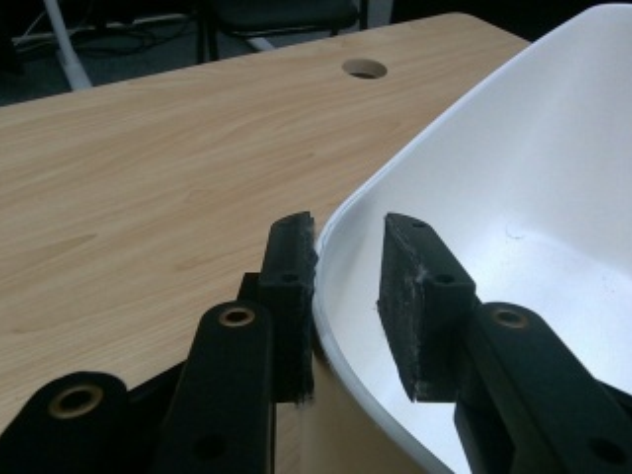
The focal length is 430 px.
[INFO] measured depth of the spot at (16, 253): 26 cm.
[INFO] front-most of the spot at (356, 449), the spot at (93, 230): The spot at (356, 449).
[INFO] how much farther the spot at (407, 101) is than the spot at (281, 249): 34 cm.
[INFO] the spot at (109, 198) depth: 30 cm.
[INFO] depth of the spot at (188, 58): 176 cm.
[INFO] Distance (the spot at (281, 249), the spot at (93, 230)): 24 cm.
[INFO] range the spot at (188, 58) to the spot at (109, 198): 167 cm.
